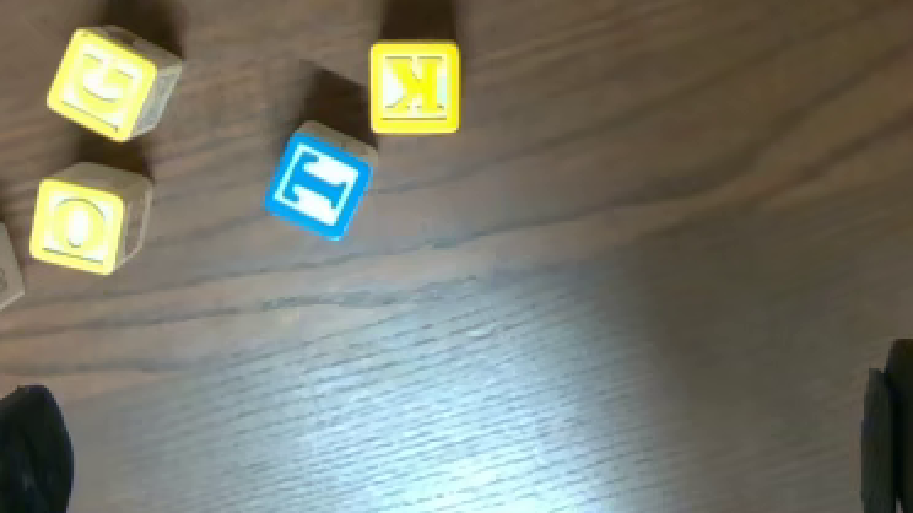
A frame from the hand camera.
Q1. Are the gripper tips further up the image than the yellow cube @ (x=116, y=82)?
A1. no

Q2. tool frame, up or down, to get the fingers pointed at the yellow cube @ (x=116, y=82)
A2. down

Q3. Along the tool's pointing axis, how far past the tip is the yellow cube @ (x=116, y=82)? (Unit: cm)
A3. ~18.2 cm

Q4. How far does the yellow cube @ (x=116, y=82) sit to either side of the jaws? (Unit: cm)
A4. 11.4 cm to the left

